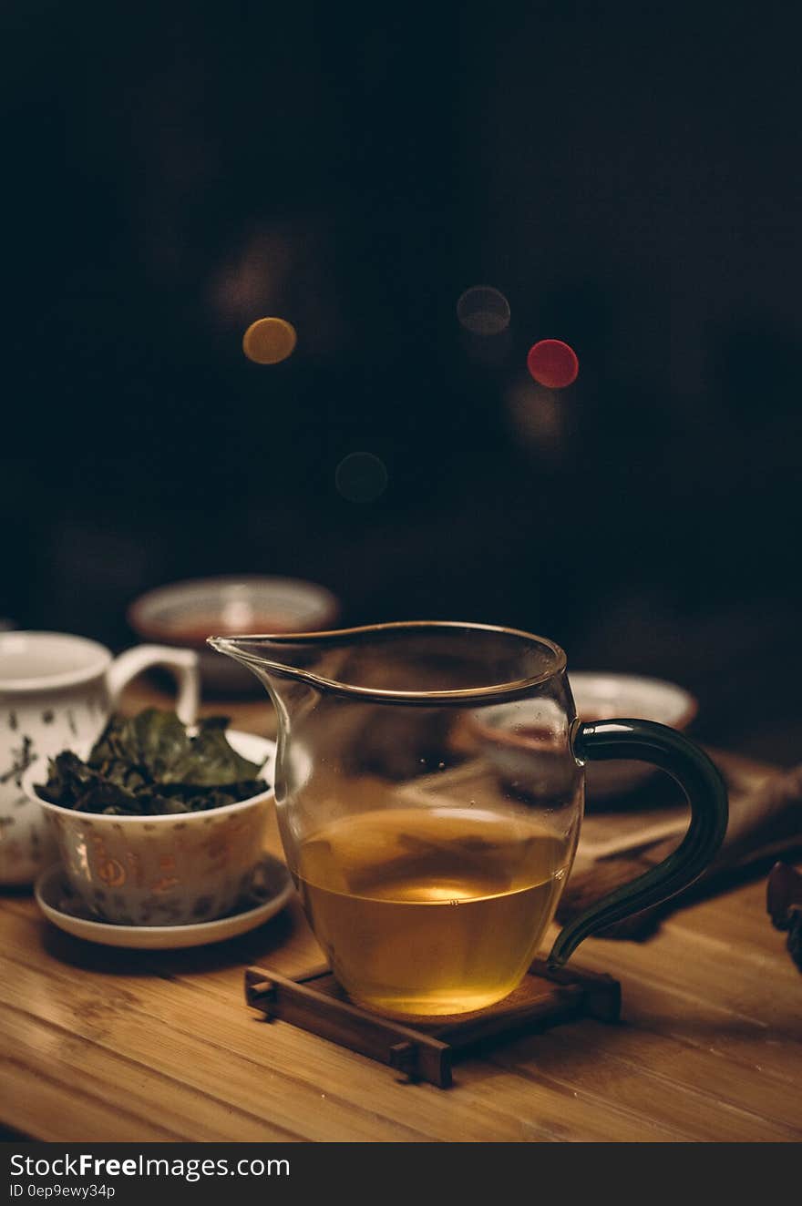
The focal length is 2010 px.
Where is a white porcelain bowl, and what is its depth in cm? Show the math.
Position in the image: (163, 853)
Edge pixels: (64, 867), (264, 836)
Apparent size = √((264 − 64)² + (867 − 836)²) = 202 px
Real size ≈ 6.3 cm
Depth = focal length × real size ÷ apparent size = 2010 × 6.3 ÷ 202 = 62.7 cm
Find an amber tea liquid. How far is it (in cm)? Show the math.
Position in the image: (431, 904)
Edge pixels: (308, 912), (559, 895)
Apparent size = √((559 − 308)² + (912 − 895)²) = 252 px
Real size ≈ 7.0 cm
Depth = focal length × real size ÷ apparent size = 2010 × 7.0 ÷ 252 = 55.8 cm
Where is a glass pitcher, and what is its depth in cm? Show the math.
Position in the image: (447, 806)
Edge pixels: (209, 639), (622, 918)
Apparent size = √((622 − 209)² + (918 − 639)²) = 498 px
Real size ≈ 13.9 cm
Depth = focal length × real size ÷ apparent size = 2010 × 13.9 ÷ 498 = 56.1 cm
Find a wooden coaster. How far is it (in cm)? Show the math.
Position in the image: (422, 1035)
Edge pixels: (252, 1006), (618, 1013)
Apparent size = √((618 − 252)² + (1013 − 1006)²) = 366 px
Real size ≈ 10.4 cm
Depth = focal length × real size ÷ apparent size = 2010 × 10.4 ÷ 366 = 57.1 cm
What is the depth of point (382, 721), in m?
0.556
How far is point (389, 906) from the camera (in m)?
0.547
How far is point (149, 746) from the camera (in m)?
0.646
